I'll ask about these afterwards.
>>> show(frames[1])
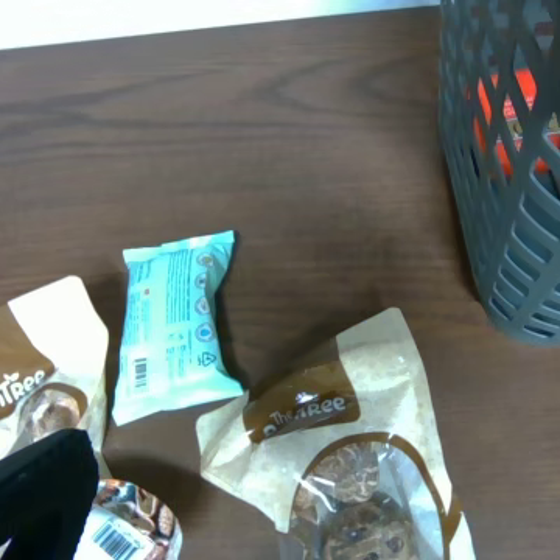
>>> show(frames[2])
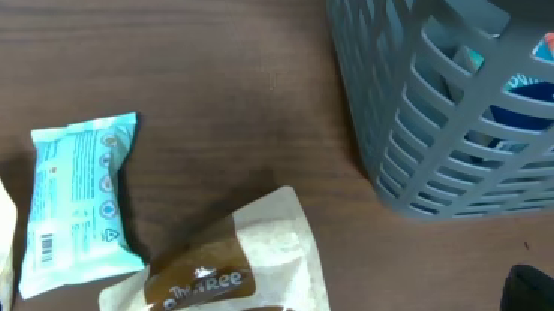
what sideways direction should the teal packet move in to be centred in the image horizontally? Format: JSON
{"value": "right"}
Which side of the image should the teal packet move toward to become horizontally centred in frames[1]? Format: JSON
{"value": "right"}
